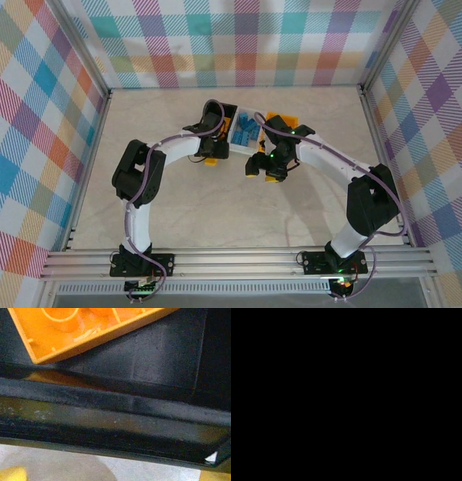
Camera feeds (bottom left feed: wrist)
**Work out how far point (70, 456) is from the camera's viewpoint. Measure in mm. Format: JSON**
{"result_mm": 102}

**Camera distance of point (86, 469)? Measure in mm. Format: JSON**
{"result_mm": 103}

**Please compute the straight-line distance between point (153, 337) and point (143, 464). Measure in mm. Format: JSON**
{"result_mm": 57}

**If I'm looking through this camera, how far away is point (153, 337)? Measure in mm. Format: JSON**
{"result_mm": 100}

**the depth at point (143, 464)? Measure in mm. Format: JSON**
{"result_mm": 105}

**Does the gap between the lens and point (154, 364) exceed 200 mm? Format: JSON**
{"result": false}

